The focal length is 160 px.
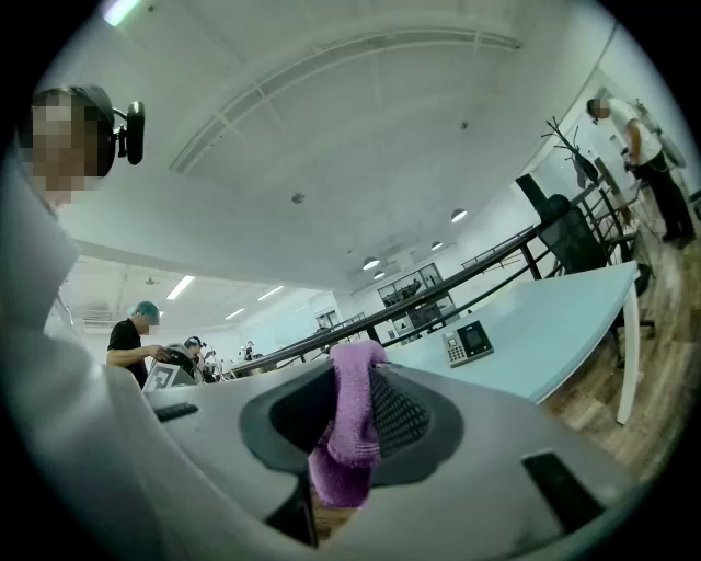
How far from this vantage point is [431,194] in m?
4.190

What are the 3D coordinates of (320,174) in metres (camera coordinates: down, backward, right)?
(-1.872, -2.713, -0.566)

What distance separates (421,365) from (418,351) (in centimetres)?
18.3

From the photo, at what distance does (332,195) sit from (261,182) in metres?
1.444

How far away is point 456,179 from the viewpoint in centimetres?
380.4

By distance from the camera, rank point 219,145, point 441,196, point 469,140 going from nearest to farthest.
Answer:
point 219,145, point 469,140, point 441,196

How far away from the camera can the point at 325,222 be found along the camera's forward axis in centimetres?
392.1

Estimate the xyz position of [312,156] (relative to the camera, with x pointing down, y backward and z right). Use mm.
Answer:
(-2003, -2341, -639)

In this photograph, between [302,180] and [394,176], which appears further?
[394,176]

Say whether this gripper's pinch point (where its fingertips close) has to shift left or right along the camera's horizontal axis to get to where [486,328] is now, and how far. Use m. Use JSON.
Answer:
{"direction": "right", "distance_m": 0.625}

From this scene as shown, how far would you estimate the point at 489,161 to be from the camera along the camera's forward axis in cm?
301.5

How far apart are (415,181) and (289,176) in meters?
2.976

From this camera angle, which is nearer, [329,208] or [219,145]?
[219,145]

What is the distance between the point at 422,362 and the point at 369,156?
11.112ft

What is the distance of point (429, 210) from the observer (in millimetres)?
4951

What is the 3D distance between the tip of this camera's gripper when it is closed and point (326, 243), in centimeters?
470.6

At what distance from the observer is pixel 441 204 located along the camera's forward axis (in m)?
4.788

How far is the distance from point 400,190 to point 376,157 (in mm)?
1265

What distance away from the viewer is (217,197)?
2061mm

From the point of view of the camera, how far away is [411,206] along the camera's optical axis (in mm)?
4521

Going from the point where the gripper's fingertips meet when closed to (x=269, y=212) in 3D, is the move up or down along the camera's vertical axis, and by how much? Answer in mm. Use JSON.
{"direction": "up", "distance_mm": 1345}

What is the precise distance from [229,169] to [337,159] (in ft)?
5.901

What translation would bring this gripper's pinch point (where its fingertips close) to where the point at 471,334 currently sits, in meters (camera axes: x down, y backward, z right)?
(0.151, -0.387, 0.433)

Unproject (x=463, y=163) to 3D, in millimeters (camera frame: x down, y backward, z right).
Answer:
(-2946, -3299, 2919)

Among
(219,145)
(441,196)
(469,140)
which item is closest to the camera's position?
(219,145)

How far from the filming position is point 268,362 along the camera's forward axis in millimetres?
1354

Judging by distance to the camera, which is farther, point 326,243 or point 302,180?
point 326,243
